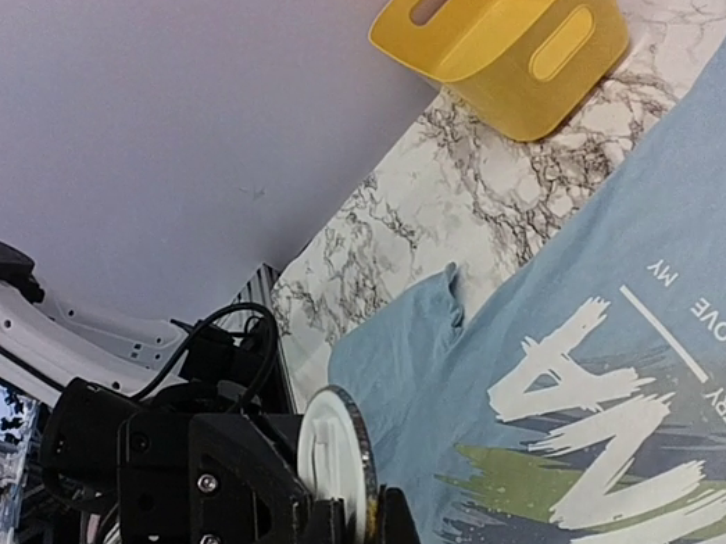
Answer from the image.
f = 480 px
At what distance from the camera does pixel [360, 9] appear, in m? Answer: Pixel [360, 9] sits about 0.585 meters away.
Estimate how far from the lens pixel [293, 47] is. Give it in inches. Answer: I'd estimate 23.3 inches.
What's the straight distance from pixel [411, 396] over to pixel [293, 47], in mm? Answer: roughly 467 millimeters
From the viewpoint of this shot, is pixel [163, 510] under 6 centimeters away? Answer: No
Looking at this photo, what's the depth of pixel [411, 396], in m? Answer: Its depth is about 0.422 meters.
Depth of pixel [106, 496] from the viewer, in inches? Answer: Around 8.3 inches.
